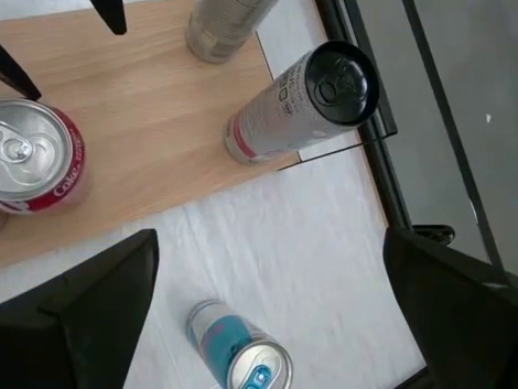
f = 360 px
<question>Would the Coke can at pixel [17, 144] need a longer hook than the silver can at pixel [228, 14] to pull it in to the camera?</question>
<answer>No.</answer>
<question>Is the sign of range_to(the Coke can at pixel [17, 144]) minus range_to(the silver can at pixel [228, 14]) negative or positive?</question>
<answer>Negative.</answer>
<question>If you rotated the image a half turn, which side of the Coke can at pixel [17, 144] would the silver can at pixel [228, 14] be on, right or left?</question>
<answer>Left.</answer>
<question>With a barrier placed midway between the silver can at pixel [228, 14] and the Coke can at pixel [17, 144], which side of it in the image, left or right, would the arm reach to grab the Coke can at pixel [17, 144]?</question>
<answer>Left.</answer>
